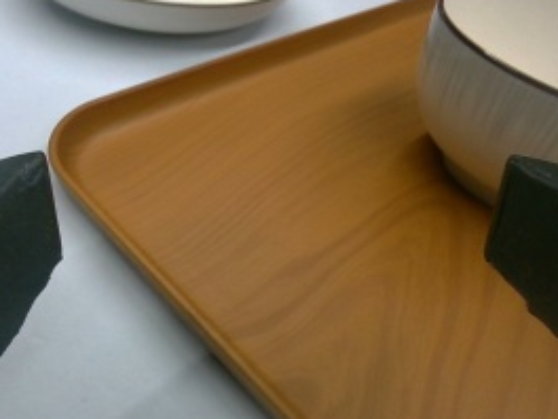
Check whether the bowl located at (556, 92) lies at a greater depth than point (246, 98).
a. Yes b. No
b
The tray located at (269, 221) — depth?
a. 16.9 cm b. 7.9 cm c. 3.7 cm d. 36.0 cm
a
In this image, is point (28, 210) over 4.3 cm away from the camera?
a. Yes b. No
a
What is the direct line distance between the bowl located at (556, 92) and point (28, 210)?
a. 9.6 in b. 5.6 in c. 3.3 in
b
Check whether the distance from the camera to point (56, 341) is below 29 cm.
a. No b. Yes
b
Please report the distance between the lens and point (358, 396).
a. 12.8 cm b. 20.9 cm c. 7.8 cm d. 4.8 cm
a
